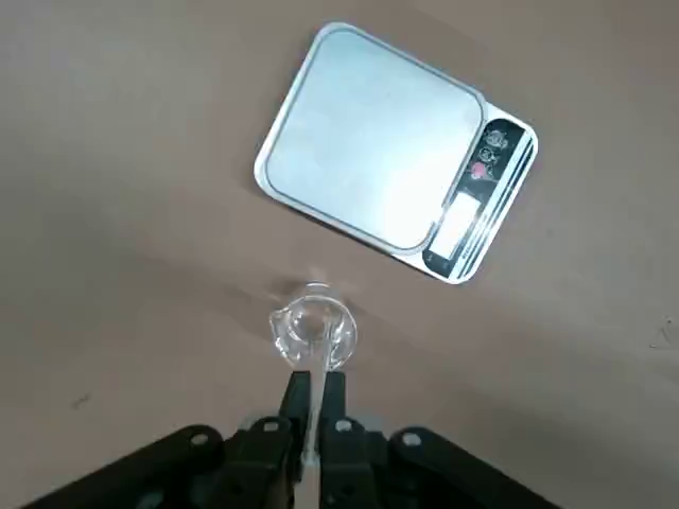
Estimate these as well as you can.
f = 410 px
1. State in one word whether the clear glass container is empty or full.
Empty
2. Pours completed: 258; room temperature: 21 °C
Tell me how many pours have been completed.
258 pours have been completed.
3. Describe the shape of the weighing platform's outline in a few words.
Square with rounded corners
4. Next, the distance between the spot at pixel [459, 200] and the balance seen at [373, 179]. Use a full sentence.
The distance separating the spot at pixel [459, 200] and the balance seen at [373, 179] is roughly 77 mm.
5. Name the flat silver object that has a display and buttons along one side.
A digital scale
